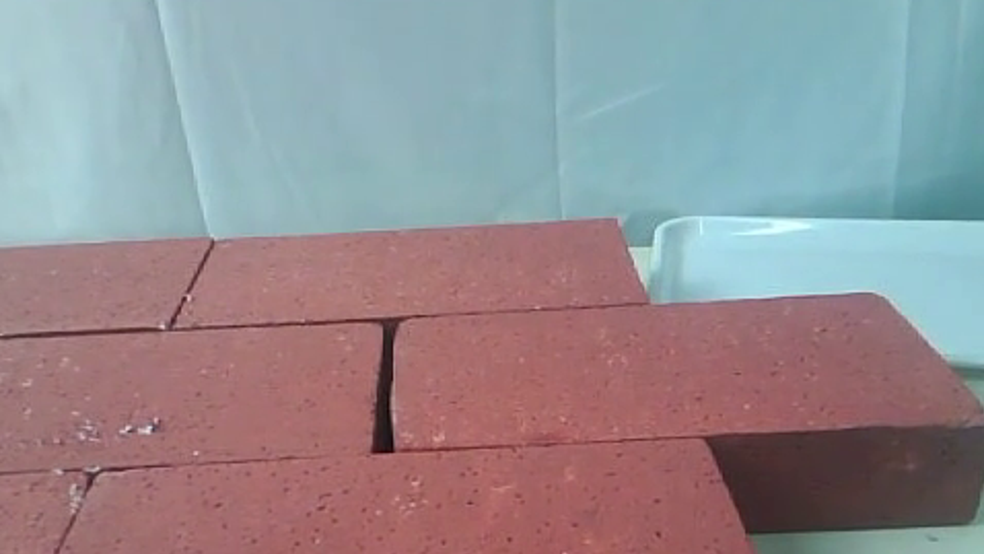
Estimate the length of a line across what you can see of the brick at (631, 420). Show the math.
True span ≈ 23.1 cm
Opposite edges: (394, 431), (980, 406)
Span in the image = √((980 − 394)² + (431 − 406)²) = 587 px
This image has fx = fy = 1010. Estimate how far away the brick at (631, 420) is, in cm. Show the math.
Depth = focal length × true span / span in the image = 1010 × 23.1 / 587 = 39.7 cm
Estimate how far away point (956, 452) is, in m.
0.397
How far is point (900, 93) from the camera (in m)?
0.645
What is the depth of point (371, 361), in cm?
46.3
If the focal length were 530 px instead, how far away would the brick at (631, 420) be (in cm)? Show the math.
Depth = focal length × true span / span in the image = 530 × 23.1 / 587 = 20.9 cm
